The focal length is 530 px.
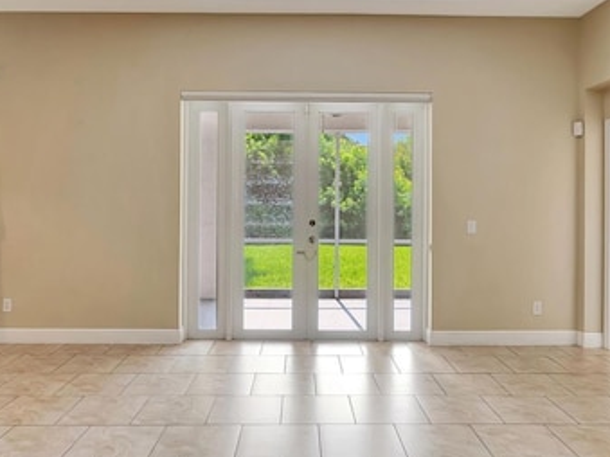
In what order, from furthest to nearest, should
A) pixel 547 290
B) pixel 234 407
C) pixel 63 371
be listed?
pixel 547 290 > pixel 63 371 > pixel 234 407

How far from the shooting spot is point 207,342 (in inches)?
203

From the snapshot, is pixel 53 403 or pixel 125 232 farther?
pixel 125 232

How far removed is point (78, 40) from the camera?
490 cm

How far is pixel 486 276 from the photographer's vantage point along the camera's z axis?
5101 mm

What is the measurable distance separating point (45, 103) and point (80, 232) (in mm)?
1273

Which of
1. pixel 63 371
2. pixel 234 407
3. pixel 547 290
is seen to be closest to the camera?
pixel 234 407

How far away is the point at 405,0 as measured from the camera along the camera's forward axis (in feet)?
14.8

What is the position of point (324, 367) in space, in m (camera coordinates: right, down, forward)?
(0.16, 1.14, 4.44)

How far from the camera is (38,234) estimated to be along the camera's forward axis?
5.01m

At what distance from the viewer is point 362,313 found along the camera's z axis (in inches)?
208

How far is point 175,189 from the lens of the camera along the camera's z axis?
197 inches

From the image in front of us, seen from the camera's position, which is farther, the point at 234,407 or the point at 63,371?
the point at 63,371

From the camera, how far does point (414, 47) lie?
4.95 metres

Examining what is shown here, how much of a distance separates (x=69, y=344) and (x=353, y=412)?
2.93m

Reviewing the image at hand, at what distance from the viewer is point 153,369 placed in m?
4.37

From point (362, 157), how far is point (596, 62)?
2.28 metres

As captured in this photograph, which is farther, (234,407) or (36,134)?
(36,134)

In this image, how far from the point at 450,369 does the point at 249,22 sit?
3.60m

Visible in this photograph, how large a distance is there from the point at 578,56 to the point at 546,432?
139 inches

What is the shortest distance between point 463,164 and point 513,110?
72 centimetres

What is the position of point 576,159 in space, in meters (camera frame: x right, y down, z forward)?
(2.61, -0.68, 5.03)

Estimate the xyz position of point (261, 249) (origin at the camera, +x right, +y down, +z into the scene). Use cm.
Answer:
(-43, 19, 523)
